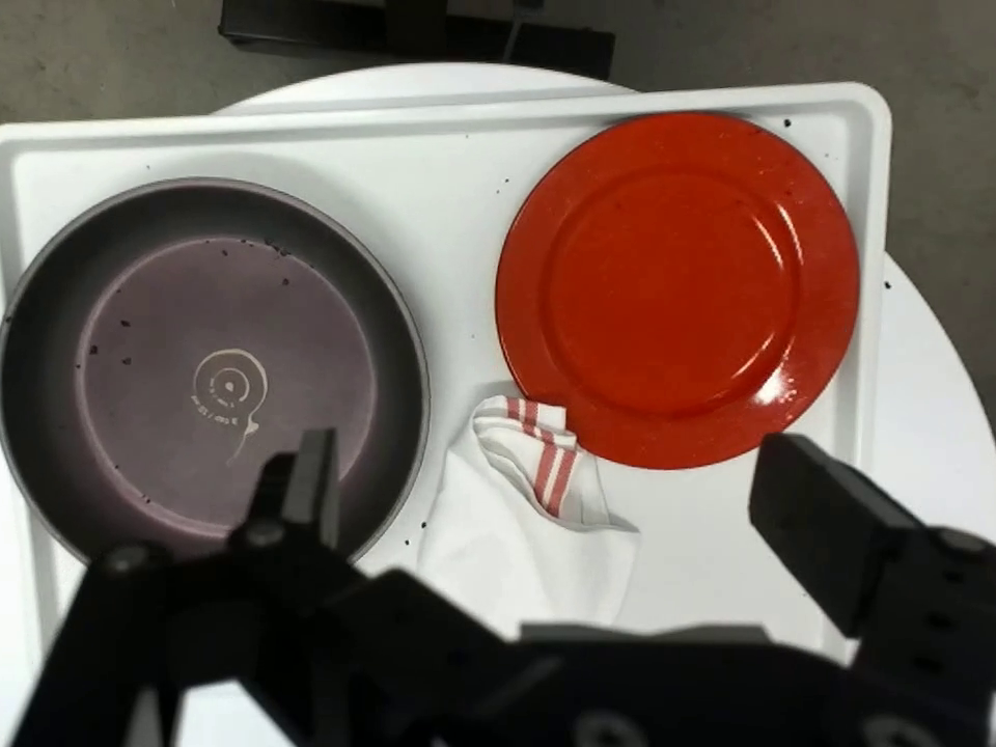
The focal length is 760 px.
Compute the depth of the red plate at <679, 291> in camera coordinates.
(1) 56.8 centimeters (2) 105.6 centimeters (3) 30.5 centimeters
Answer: 1
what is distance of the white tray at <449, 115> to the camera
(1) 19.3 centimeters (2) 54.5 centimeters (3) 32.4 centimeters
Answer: 2
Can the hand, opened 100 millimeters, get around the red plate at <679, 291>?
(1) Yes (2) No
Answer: 2
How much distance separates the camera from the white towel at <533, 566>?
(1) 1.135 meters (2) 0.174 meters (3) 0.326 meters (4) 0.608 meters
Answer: 4
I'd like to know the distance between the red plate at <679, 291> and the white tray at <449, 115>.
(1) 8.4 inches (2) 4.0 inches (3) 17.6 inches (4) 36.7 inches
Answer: 1
